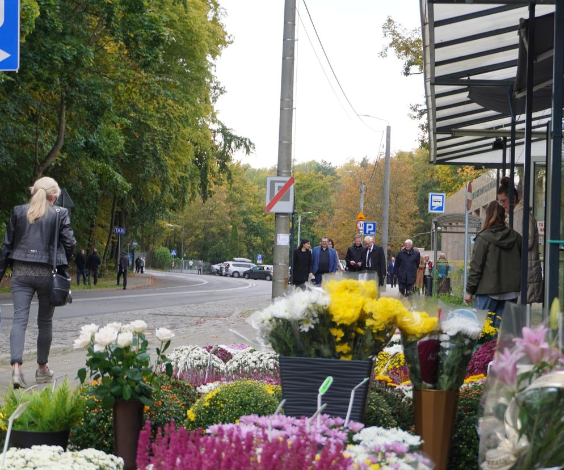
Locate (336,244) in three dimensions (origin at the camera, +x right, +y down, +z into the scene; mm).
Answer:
(5140, 879, 76125)

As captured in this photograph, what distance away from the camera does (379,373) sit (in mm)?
5609

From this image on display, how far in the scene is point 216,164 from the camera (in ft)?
148

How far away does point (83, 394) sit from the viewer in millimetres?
4426

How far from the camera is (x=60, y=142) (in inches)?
993

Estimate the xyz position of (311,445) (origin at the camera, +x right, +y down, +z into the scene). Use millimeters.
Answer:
(82, 593, 2287)

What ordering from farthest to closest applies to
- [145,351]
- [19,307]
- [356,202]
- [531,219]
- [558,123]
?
1. [356,202]
2. [531,219]
3. [19,307]
4. [558,123]
5. [145,351]

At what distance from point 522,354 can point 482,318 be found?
3.66 feet

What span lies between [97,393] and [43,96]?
2446cm

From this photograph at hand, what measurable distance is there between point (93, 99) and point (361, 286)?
21.0m

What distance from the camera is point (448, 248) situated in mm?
38500

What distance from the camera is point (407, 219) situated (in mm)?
72938

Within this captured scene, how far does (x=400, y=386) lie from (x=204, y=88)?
31753 mm

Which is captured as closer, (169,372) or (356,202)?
(169,372)

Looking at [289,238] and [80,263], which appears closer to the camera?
[289,238]

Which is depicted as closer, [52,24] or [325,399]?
[325,399]

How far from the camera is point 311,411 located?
11.1ft

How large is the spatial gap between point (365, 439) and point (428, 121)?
820 cm

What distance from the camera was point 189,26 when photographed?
1271 inches

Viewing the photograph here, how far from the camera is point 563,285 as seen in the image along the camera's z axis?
532 centimetres

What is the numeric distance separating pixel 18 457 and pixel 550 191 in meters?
3.46

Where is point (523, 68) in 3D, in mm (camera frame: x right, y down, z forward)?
(2047, -1412, 6875)

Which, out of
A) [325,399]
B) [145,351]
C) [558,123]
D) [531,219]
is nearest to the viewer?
[325,399]
